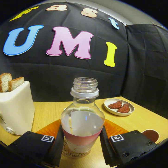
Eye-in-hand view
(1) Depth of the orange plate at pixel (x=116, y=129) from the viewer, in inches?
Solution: 3.3 inches
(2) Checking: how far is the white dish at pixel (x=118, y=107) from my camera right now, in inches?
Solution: 15.8 inches
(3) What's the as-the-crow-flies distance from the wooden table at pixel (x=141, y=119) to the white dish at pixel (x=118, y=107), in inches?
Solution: 6.8 inches
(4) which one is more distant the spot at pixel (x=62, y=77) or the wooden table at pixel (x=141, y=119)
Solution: The spot at pixel (x=62, y=77)
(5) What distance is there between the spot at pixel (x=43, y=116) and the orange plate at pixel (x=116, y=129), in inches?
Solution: 12.0 inches
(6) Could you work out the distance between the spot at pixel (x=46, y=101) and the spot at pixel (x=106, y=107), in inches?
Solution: 15.9 inches
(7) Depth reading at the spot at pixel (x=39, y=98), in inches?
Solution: 18.0 inches
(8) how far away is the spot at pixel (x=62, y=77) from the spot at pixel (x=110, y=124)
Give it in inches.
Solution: 18.6 inches
